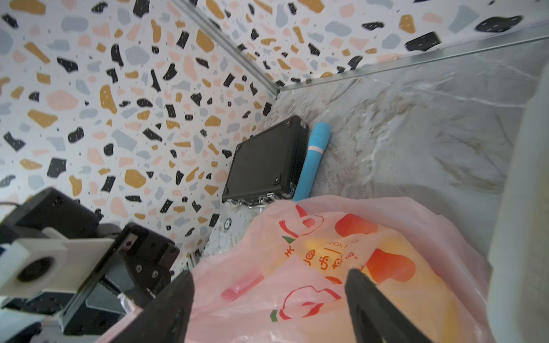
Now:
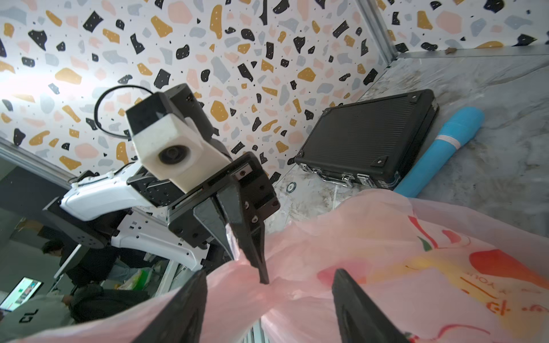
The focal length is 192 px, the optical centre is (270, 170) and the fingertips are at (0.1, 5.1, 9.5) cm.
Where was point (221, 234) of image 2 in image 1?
[118, 306]
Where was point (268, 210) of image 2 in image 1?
[168, 259]
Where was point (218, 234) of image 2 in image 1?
[116, 307]
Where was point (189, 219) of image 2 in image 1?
[85, 312]
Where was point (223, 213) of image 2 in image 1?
[116, 288]
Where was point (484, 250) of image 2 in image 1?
[339, 219]
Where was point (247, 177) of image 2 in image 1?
[135, 244]
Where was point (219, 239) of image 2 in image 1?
[119, 311]
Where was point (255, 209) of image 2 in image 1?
[154, 266]
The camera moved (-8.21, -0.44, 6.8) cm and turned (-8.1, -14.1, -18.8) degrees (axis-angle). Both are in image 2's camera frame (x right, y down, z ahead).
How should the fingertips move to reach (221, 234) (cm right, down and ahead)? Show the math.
Same point in image 1: (118, 306)
Lens distortion: small
Without the rotation = (118, 306) rotated by (8.1, 14.1, 18.8) degrees = (166, 216)
Shift in x = 166 - 221 = -55 px
Pixels from centre = 166 - 270 = -104 px
Depth = (focal length · move right - pixels from centre · move ahead) / shift = (192 · (-8.21) - (-104) · 6.8) / (-55) = (-1576.32 - (-707.2)) / (-55) = -869.12 / (-55) = 15.8 cm
Right of the camera ≈ -4.1 cm
Down from the camera ≈ 4.9 cm
From the fingertips = (right, down, depth) - fingertips = (-4.1, 4.9, 15.8) - (0.1, 5.1, 9.5) = (-4.2, -0.2, 6.3) cm
Between the fingers? no
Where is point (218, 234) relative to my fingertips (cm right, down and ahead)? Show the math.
Same point in image 1: (116, 307)
Lens distortion: small
Without the rotation = (116, 307) rotated by (8.1, 14.1, 18.8) degrees = (165, 216)
Shift in x = 165 - 218 = -53 px
Pixels from centre = 165 - 270 = -105 px
Depth = (focal length · move right - pixels from centre · move ahead) / shift = (192 · (-8.21) - (-105) · 6.8) / (-53) = (-1576.32 - (-714)) / (-53) = -862.32 / (-53) = 16.3 cm
Right of the camera ≈ -4.4 cm
Down from the camera ≈ 5.1 cm
From the fingertips = (right, down, depth) - fingertips = (-4.4, 5.1, 16.3) - (0.1, 5.1, 9.5) = (-4.5, 0.0, 6.8) cm
Between the fingers? no
